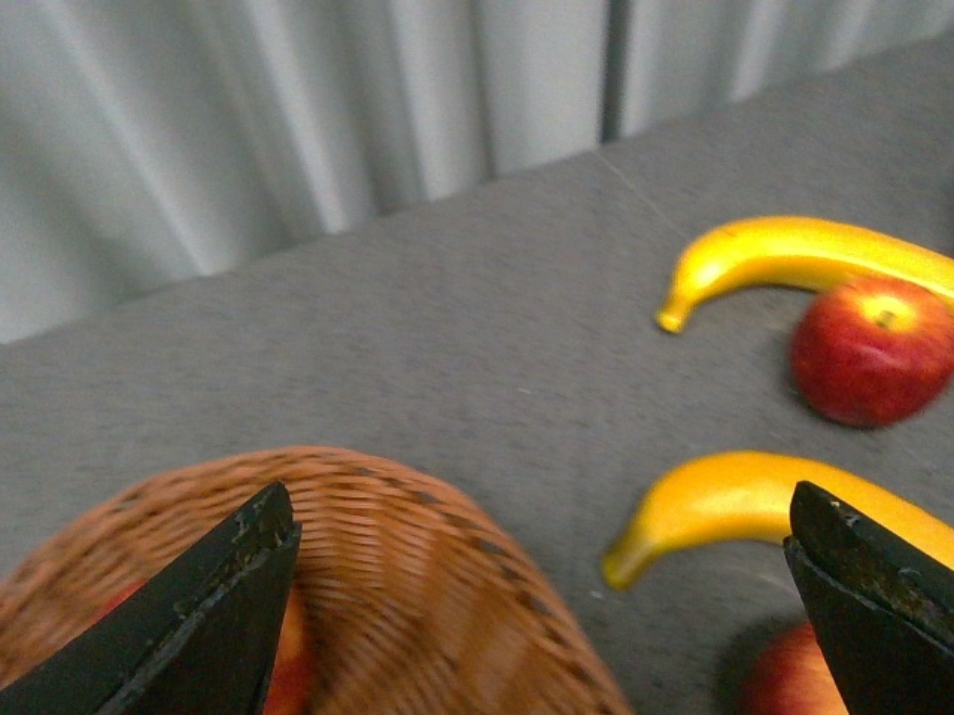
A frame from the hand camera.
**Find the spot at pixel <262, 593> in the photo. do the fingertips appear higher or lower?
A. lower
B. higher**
B

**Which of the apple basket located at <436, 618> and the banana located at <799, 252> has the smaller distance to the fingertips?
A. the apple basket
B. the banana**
A

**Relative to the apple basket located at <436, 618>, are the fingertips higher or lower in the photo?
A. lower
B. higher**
B

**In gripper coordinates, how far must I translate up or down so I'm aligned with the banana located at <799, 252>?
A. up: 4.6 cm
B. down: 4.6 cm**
B

